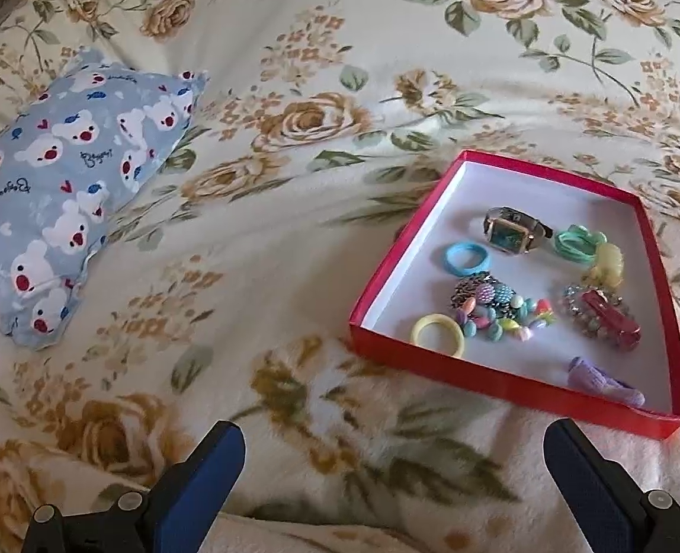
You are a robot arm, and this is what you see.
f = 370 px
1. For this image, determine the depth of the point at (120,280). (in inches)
15.4in
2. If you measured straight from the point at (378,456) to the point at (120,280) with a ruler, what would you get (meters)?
0.367m
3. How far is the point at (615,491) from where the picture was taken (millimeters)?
56mm
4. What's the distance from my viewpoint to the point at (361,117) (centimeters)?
54.0cm
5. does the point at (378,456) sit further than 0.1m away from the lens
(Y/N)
Y
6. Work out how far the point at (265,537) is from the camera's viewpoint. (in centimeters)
14.6cm
